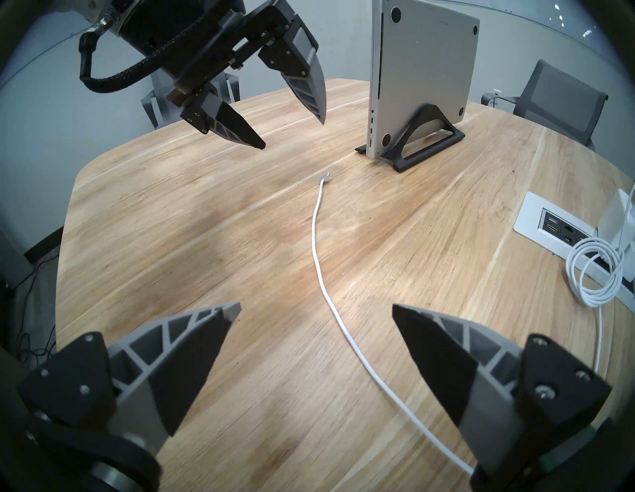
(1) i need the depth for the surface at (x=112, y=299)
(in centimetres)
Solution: 22.3 centimeters
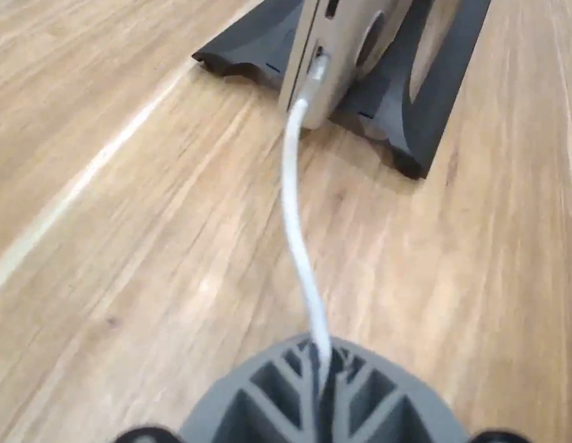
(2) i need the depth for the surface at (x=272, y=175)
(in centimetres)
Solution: 16.8 centimeters
